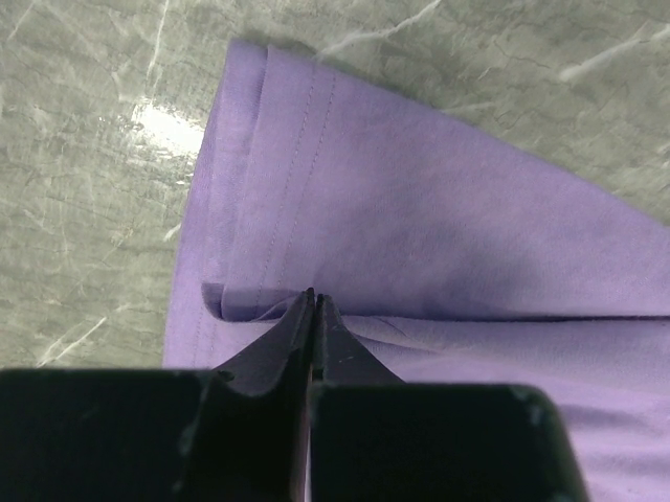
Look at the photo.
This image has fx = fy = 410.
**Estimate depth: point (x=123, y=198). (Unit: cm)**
14.8 cm

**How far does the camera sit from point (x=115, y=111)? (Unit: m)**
0.134 m

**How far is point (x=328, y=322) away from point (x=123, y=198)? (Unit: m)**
0.092 m

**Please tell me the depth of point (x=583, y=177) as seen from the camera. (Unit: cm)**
14.8 cm

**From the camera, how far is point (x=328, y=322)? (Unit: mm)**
111 mm

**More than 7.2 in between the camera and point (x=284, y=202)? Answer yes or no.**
no

